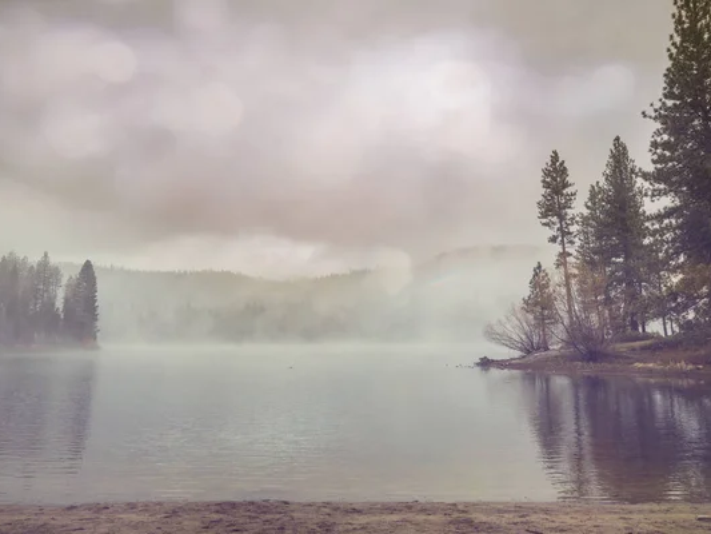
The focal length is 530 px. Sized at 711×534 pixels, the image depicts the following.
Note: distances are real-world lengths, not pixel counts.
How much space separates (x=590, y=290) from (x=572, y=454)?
4444 centimetres

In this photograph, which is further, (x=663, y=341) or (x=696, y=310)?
(x=663, y=341)

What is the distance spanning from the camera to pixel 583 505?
41.0 ft

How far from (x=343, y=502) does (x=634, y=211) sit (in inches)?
2503

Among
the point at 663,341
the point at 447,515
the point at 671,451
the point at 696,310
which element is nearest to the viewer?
the point at 447,515

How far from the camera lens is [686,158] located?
4338 centimetres

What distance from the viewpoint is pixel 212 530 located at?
33.9ft

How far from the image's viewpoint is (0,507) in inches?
481

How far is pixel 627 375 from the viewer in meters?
48.6

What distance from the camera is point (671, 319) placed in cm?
4472

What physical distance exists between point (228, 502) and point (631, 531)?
8.55 metres

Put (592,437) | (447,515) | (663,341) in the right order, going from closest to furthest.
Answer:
1. (447,515)
2. (592,437)
3. (663,341)

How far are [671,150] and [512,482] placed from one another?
133 feet

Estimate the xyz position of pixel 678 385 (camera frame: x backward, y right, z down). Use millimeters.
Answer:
(-38799, 23315, 8530)

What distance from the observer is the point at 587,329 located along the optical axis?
2253 inches

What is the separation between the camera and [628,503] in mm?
12457

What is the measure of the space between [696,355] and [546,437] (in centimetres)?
3262

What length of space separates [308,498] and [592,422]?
1703 centimetres

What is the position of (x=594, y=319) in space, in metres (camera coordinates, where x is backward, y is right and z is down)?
(-59.69, 26.59, 5.87)

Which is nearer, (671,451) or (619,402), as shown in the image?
(671,451)

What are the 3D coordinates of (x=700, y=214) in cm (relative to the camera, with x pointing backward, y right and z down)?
(-4223, 2714, -414)

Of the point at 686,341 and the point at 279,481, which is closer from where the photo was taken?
the point at 279,481

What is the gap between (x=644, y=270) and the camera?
57156 millimetres
